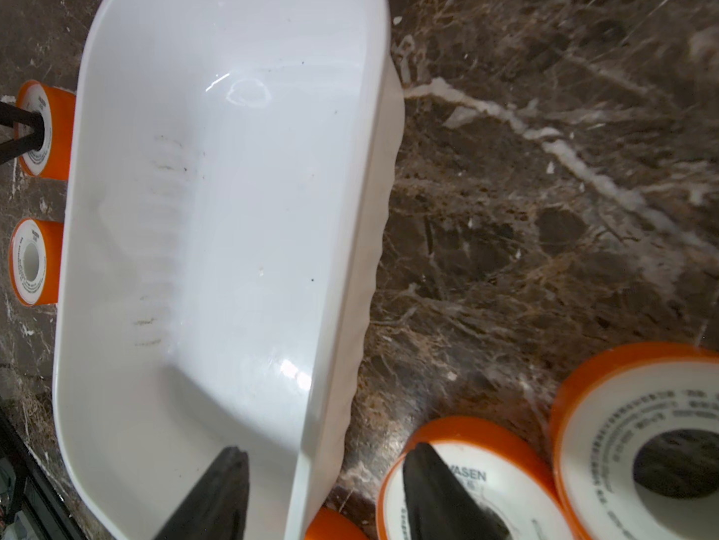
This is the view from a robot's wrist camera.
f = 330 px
- sideways move to the spool @ (x=649, y=392): right 9.9 cm
- forward reach from the gripper tips to the spool @ (x=649, y=392): 1.4 cm
- Fingers up or down in cam image for the spool @ (x=649, y=392): up
